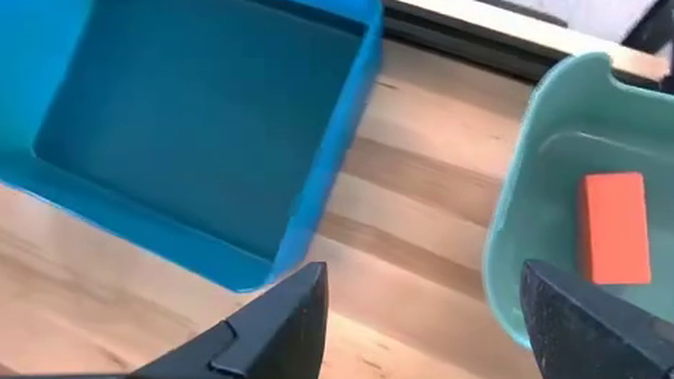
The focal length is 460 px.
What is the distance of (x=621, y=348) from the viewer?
0.209 ft

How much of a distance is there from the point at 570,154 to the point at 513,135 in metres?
0.037

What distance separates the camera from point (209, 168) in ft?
1.103

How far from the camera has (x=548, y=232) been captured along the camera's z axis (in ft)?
0.913

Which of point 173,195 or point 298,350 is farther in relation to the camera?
point 173,195

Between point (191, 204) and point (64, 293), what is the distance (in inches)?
4.54

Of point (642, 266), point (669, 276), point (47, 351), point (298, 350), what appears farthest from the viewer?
point (47, 351)

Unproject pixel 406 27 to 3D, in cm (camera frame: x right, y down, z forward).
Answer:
(4.6, -10.6, 30.0)

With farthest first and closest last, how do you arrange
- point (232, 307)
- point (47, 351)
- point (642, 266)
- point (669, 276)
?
point (47, 351) → point (232, 307) → point (669, 276) → point (642, 266)

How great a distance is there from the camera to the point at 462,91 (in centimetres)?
30.3

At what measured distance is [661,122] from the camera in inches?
9.61

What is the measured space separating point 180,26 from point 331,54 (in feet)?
0.391

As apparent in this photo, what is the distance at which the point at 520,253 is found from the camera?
0.280 m

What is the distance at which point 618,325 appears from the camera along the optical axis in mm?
67

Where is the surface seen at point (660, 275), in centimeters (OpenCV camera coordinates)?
(19.8, 5.2, 26.0)

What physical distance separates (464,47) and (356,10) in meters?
0.072

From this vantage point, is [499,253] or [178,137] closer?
[499,253]

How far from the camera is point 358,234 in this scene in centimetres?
30.8

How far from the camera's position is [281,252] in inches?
10.10

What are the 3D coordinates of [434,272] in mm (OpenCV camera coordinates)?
(64, 54, 294)

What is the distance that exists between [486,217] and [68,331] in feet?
1.003

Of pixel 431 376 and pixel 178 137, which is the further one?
pixel 178 137

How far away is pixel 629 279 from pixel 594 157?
81 millimetres
